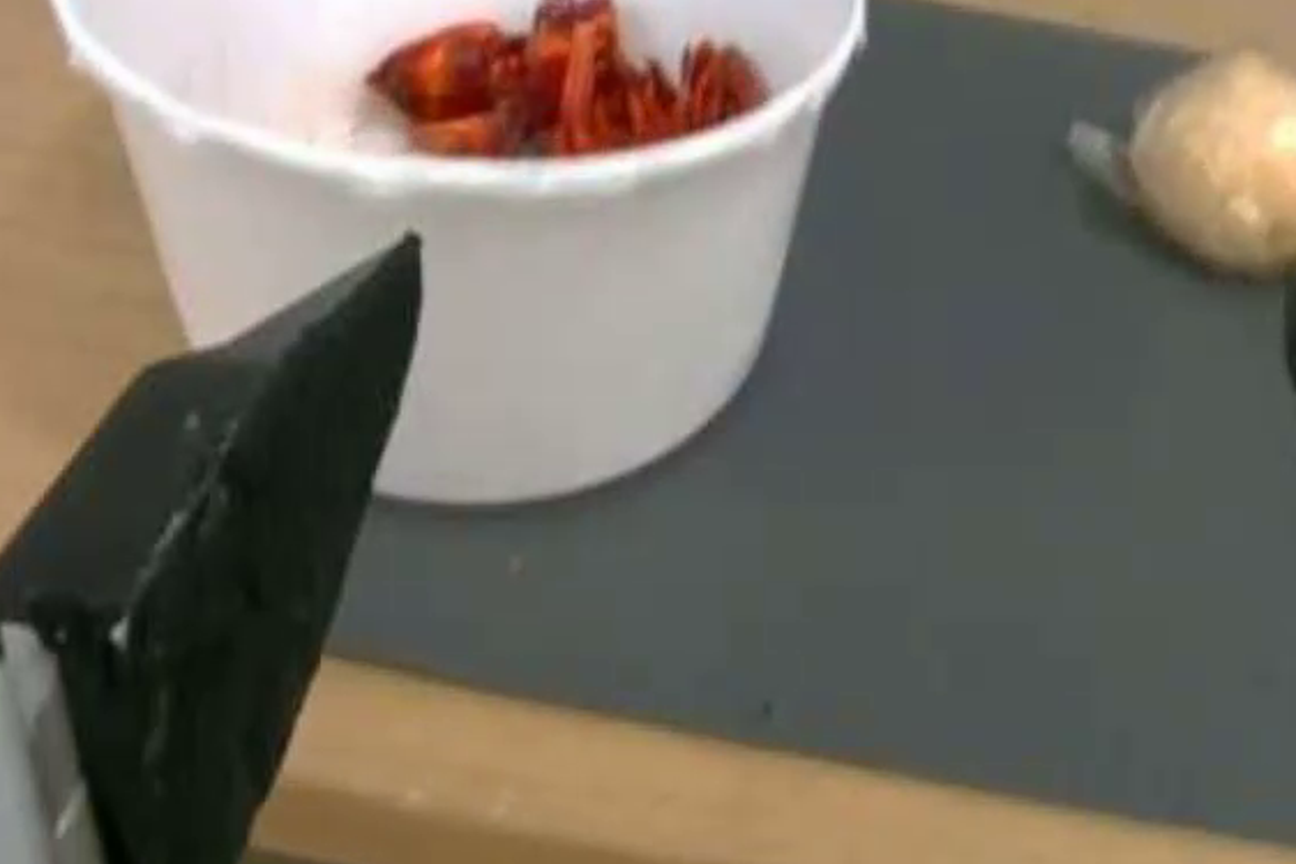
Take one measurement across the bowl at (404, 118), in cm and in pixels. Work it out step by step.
Actual size: about 19.0 cm
Edge pixels: (54, 5), (787, 243)
Size in pixels = sqrt((787 - 54)^2 + (243 - 5)^2) = 771 px
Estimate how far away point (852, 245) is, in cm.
42.3
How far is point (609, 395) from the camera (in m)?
0.296
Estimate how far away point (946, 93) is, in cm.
52.1
